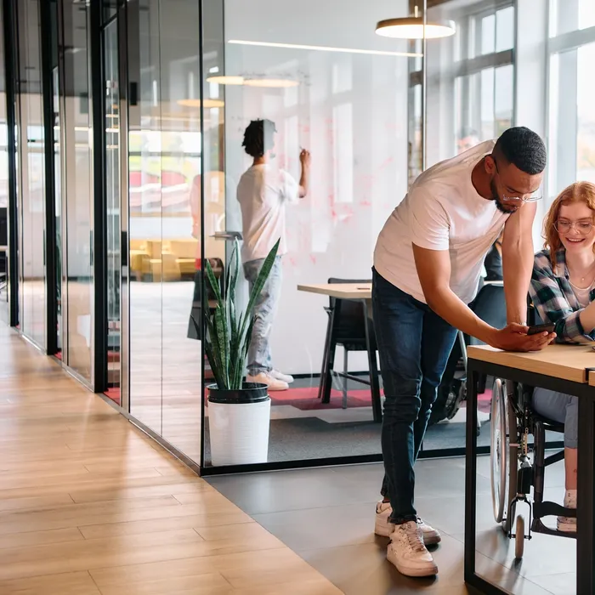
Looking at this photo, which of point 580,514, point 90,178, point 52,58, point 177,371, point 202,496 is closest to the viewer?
point 580,514

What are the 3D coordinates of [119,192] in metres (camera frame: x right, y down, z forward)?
(-1.08, -0.64, 6.04)

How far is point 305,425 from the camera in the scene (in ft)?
15.0

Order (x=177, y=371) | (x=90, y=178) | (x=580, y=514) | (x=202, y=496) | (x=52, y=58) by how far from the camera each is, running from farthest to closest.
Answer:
(x=52, y=58) > (x=90, y=178) > (x=177, y=371) > (x=202, y=496) > (x=580, y=514)

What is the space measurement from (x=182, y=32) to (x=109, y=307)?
2268 millimetres

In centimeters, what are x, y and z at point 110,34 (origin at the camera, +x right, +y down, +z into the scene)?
(-116, -163, 618)

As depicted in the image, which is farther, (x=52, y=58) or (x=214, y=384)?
(x=52, y=58)

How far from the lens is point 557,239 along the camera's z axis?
3.29 meters

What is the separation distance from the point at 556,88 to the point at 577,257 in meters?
1.95

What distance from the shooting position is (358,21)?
14.9 feet

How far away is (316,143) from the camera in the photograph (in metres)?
4.48

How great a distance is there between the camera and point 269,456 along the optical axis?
449 cm

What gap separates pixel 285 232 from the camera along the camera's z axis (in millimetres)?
4492

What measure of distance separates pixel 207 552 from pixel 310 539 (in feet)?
1.24

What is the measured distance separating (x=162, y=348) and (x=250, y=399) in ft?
2.71

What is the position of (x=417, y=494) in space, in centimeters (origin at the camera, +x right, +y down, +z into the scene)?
(49, 80, 406)

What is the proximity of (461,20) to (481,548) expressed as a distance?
2514 millimetres

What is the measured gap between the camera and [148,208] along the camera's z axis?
528cm

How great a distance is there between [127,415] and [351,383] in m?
1.70

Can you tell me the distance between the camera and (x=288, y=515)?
12.4 feet

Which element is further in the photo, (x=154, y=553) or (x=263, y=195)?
(x=263, y=195)

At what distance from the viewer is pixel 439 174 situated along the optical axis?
3.01 m

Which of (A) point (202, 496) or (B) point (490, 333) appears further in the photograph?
(A) point (202, 496)
